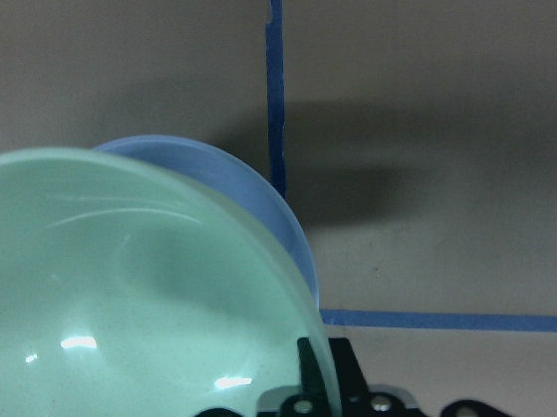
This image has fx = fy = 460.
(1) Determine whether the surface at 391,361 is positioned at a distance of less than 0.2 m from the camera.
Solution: no
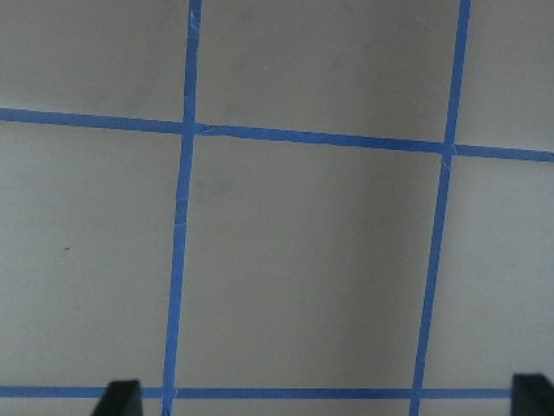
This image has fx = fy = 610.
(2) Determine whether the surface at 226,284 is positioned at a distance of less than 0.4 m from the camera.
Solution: no
